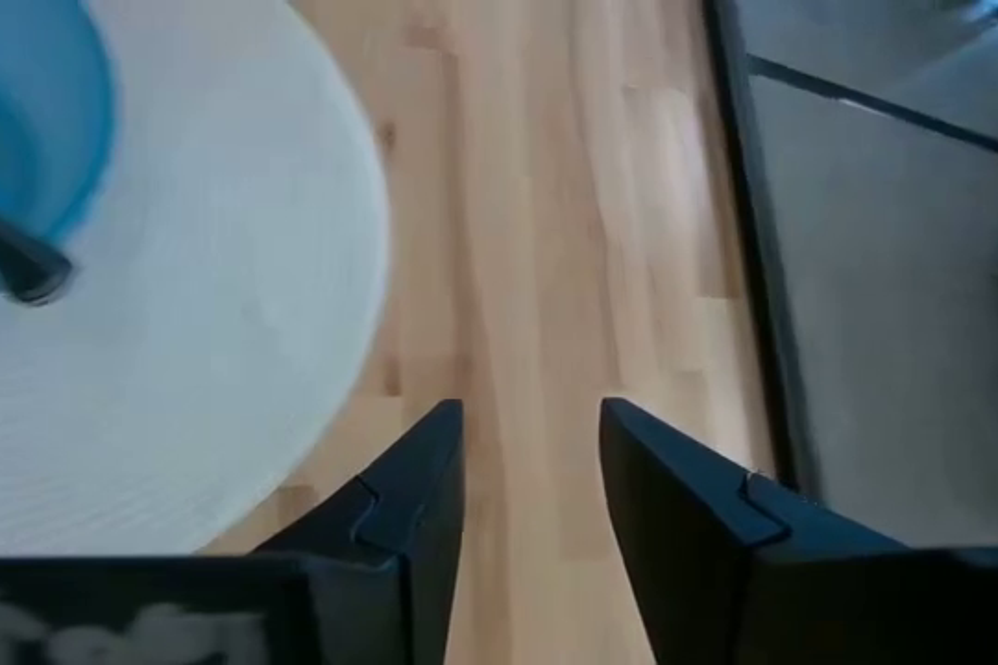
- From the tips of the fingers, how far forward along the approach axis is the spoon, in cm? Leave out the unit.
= 9.3
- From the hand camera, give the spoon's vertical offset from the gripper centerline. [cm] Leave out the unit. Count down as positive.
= -0.7
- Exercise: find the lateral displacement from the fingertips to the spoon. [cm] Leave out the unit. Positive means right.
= -16.0
